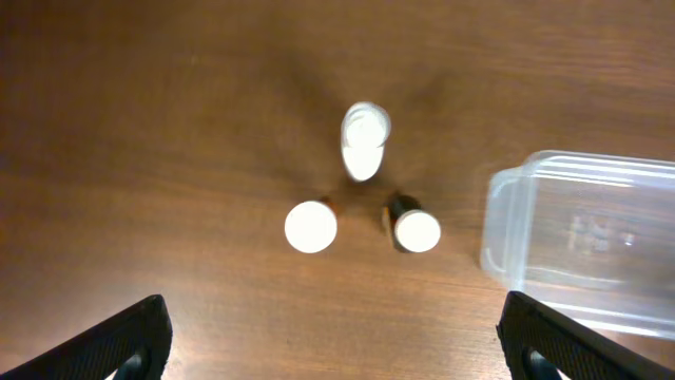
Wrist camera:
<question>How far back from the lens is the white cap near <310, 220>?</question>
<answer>approx. 23.4cm</answer>
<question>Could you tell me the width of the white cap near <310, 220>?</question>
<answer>approx. 3.5cm</answer>
